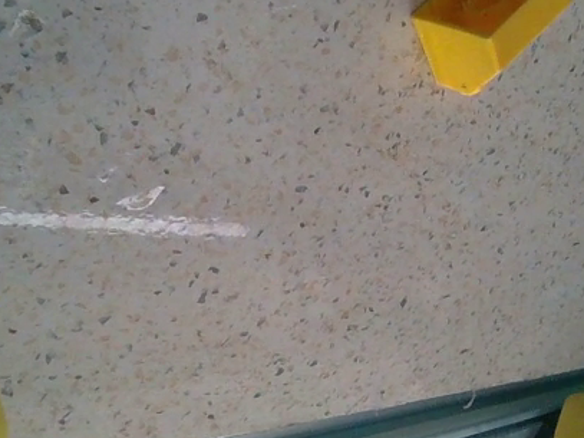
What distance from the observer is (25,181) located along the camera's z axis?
134 millimetres

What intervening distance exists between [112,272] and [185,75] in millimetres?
60

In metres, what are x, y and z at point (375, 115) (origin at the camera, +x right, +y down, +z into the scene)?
(0.027, -0.034, 0.185)

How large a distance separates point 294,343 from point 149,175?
9.9 centimetres

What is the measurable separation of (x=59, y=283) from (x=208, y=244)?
0.148ft

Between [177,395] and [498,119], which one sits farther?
[498,119]

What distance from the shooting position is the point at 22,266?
14.4 cm

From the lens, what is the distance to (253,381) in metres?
0.216

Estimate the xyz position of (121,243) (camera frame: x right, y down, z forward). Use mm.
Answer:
(-48, 7, 156)

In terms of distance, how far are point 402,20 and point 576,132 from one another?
127 millimetres

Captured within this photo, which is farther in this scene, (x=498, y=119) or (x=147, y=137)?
(x=498, y=119)

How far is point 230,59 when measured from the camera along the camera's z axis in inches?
5.82

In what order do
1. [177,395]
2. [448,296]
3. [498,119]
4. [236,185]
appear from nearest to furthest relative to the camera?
[236,185]
[177,395]
[498,119]
[448,296]

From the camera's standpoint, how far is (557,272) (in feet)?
1.016

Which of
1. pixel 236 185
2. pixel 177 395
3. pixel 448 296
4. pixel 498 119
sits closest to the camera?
pixel 236 185

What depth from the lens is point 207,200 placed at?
0.165m

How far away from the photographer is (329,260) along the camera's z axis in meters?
0.206

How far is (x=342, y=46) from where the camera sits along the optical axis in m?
0.165

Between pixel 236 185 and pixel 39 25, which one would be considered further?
pixel 236 185

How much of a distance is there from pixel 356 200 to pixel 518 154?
86 millimetres

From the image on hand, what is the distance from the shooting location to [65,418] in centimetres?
17.5

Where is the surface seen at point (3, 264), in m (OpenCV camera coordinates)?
(-0.074, 0.012, 0.140)

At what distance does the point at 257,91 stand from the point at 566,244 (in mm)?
218
